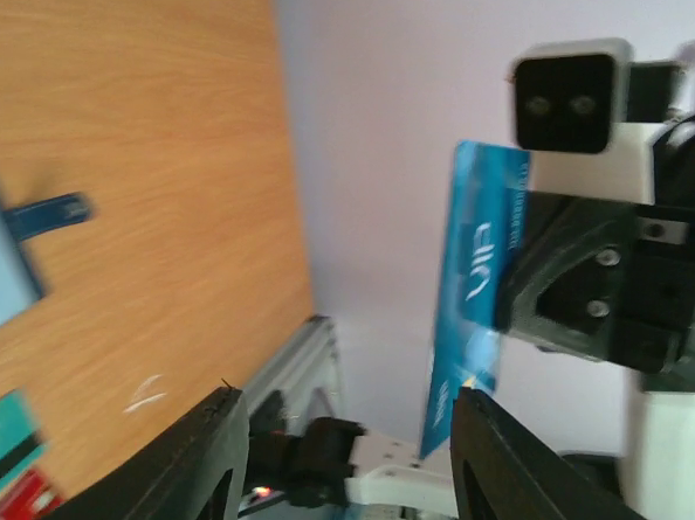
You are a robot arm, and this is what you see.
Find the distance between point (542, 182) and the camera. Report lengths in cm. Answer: Around 20.6 centimetres.
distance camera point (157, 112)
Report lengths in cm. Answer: Around 42.8 centimetres.
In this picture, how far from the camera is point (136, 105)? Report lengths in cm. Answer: Around 40.3 centimetres.
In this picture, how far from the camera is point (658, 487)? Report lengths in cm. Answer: Around 35.3 centimetres.
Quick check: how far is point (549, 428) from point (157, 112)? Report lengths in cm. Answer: Around 72.5 centimetres.
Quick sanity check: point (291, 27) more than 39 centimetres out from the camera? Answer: Yep.
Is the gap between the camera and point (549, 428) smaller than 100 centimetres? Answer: Yep.
